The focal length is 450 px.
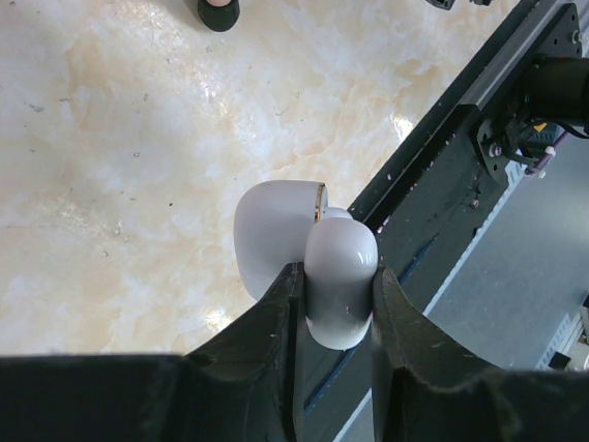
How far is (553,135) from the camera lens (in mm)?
489

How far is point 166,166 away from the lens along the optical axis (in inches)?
9.56

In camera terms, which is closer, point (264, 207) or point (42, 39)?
point (264, 207)

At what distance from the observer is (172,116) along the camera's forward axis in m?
0.238

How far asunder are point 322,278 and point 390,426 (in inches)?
2.06

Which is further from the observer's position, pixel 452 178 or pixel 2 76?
pixel 452 178

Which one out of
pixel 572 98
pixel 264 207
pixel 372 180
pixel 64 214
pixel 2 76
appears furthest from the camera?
pixel 572 98

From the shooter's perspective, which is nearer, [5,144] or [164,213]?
[5,144]

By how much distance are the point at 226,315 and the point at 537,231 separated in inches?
16.72

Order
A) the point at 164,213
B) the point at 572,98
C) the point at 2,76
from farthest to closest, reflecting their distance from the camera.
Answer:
the point at 572,98 → the point at 164,213 → the point at 2,76

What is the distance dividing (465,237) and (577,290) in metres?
0.393

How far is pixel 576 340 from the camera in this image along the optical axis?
2.460 feet

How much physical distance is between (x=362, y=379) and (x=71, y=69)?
0.317 metres

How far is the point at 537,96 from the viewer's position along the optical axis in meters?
0.401

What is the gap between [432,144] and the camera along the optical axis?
376 mm

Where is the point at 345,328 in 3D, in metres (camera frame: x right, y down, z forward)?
(0.016, 0.033, 0.136)

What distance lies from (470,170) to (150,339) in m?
0.307

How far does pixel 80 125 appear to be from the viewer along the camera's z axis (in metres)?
0.214

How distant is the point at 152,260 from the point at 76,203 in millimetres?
50

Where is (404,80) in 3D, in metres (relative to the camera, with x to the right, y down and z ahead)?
(0.083, -0.106, 0.330)

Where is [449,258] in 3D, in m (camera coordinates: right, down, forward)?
(0.151, 0.036, 0.423)

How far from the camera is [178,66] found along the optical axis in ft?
0.760

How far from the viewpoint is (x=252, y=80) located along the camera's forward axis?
25.7cm
